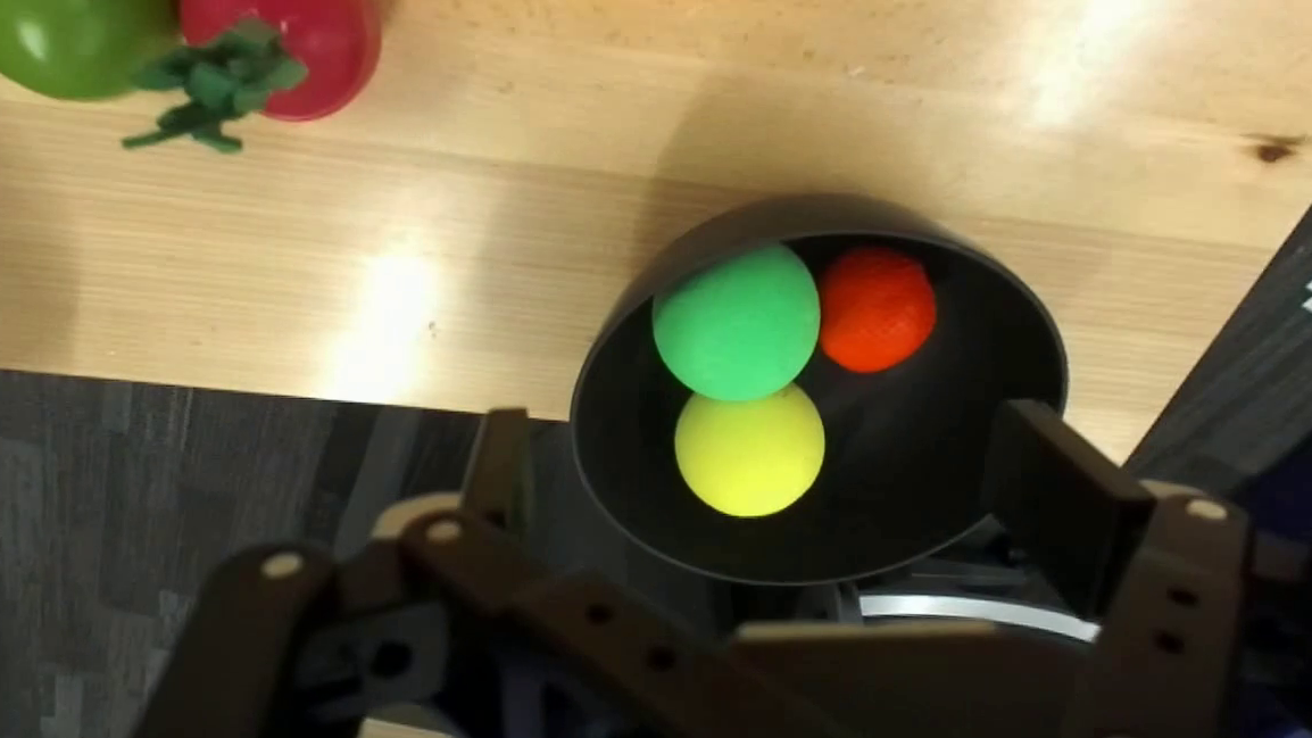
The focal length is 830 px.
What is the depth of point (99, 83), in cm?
22.9
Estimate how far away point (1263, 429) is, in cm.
153.0
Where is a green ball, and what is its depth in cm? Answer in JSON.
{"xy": [739, 322], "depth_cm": 26.4}
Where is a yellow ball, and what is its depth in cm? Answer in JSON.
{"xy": [749, 453], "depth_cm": 30.8}
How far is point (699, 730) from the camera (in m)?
0.072
